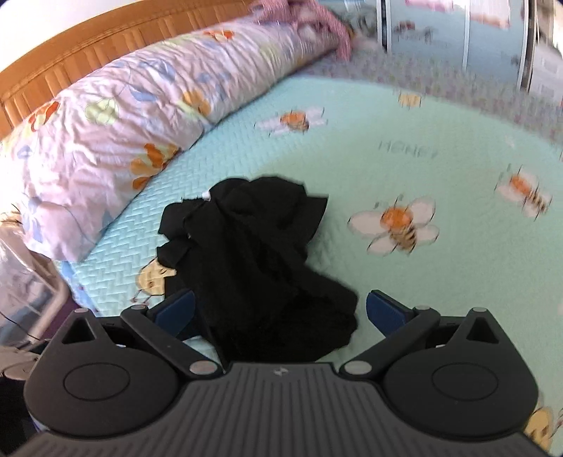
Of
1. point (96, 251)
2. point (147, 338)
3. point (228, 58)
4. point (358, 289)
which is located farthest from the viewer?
point (228, 58)

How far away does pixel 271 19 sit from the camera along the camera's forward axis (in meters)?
0.730

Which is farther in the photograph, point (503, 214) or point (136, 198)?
point (136, 198)

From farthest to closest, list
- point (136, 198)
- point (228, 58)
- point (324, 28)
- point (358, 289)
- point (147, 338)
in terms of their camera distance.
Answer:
point (324, 28)
point (228, 58)
point (136, 198)
point (358, 289)
point (147, 338)

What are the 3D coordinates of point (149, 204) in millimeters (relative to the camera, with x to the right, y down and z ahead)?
(-269, -47, 472)

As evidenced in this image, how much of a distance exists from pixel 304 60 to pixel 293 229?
3.022ft

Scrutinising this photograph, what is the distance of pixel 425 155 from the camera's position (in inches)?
18.71

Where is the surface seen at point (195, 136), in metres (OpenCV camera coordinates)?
(-0.224, -0.230, 0.603)

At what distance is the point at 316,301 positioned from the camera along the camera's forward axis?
0.723ft

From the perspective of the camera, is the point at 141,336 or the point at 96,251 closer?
the point at 141,336

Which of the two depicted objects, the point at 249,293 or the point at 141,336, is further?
the point at 249,293

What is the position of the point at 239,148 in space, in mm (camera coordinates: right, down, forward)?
(-101, -180, 564)

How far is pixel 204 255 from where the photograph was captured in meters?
0.220

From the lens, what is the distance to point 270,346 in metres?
0.201

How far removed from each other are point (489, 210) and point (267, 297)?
0.411m

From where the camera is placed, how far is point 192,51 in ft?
1.868

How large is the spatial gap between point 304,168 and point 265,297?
33.0 cm

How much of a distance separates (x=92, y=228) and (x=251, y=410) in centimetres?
49.6

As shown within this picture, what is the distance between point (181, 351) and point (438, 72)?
4.471 ft

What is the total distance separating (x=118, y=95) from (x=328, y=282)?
0.571 m

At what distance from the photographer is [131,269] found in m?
0.359

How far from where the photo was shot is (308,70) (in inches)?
38.01

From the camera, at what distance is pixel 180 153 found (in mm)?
594
